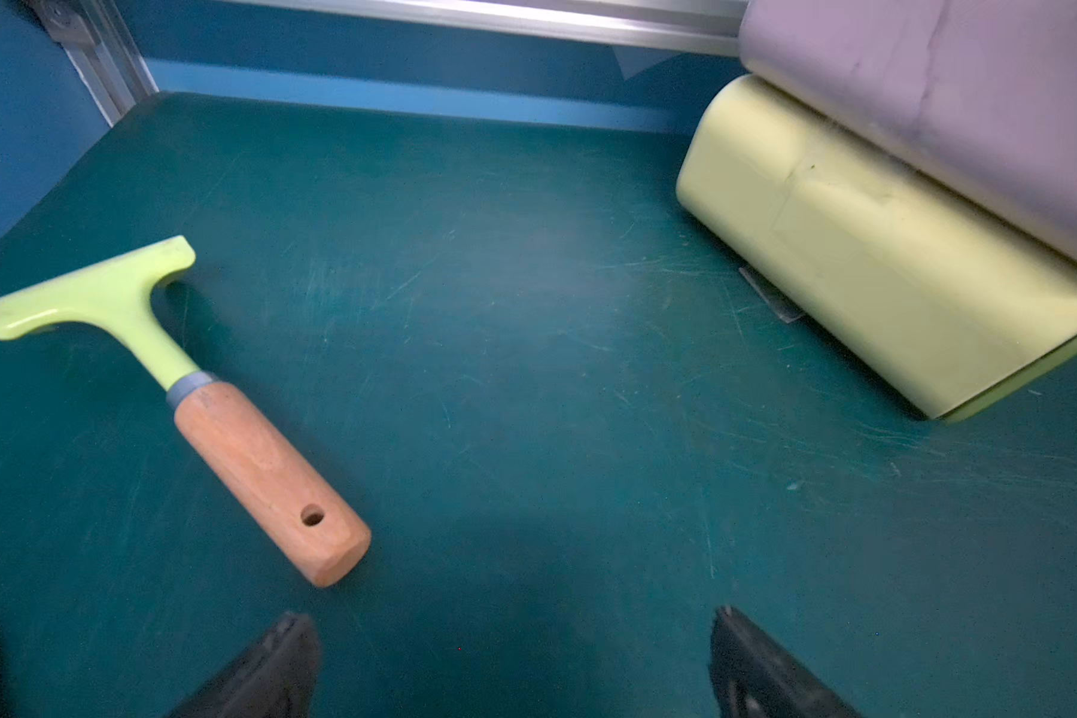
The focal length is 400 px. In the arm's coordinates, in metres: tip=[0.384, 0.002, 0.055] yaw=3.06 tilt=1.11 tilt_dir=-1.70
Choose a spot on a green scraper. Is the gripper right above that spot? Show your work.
Green scraper: at (124, 298)
Spot straight below the gripper: (500, 631)
Error right in the picture ≈ -0.160 m
Error up in the picture ≈ 0.108 m
Picture right, in the arm's axes = (cos(yaw), sin(yaw)) = (cos(3.06), sin(3.06)) = (-0.997, 0.082)
Picture up, in the arm's axes = (-sin(yaw), cos(yaw)) = (-0.082, -0.997)
Move = error right × picture right + error up × picture up = -0.160 × (-0.997, 0.082) + 0.108 × (-0.082, -0.997) = (0.151, -0.121) m
Goal = tip + move = (0.384, 0.002) + (0.151, -0.121) = (0.535, -0.119) m
Distance to move = √(0.151² + (-0.121)²) = 0.193 m
Lined up (within 0.02 m)? 0.193 ≥ 0.02, so no
